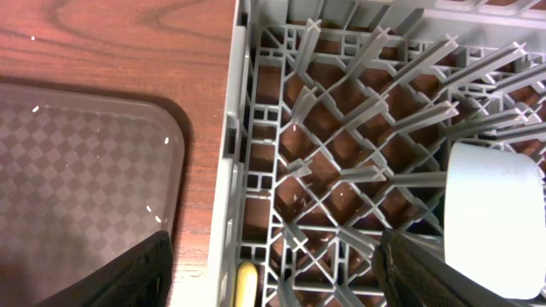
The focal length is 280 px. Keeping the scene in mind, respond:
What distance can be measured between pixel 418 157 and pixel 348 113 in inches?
3.37

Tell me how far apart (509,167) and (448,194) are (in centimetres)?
4.4

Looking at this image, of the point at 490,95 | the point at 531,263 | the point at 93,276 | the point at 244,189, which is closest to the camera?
the point at 93,276

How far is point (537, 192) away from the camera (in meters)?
0.168

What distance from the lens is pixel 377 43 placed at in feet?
0.699

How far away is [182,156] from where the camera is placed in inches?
10.86

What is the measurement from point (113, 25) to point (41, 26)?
75mm

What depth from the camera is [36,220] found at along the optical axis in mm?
266

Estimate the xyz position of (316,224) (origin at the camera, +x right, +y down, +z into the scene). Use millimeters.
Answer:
(45, 69, 265)

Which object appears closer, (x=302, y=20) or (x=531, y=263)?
(x=531, y=263)

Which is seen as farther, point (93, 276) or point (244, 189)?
point (244, 189)

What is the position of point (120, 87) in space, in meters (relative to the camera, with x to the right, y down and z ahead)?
(-0.157, -0.068, 0.288)

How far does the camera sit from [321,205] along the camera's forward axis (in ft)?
0.846

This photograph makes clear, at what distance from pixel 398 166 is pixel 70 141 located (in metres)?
0.332

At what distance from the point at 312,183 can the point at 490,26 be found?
22.0 cm

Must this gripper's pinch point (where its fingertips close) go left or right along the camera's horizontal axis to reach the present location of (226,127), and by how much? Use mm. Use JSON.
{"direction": "left", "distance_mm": 29}

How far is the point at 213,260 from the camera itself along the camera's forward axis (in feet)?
0.567

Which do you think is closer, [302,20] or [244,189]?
[244,189]

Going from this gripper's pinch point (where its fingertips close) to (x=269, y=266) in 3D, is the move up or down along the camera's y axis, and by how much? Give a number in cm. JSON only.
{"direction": "down", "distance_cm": 7.1}

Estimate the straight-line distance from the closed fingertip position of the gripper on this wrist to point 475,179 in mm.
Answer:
161

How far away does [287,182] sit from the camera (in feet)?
0.913

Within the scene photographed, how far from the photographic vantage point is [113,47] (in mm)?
293

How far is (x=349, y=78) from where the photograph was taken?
0.923 feet

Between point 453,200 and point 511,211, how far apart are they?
0.032m

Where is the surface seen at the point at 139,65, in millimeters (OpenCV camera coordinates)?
(-139, -92, 292)

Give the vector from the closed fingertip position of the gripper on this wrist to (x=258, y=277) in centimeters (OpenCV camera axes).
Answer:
(-1.0, 8.1, 15.9)

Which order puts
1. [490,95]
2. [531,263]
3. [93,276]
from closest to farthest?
[93,276]
[531,263]
[490,95]
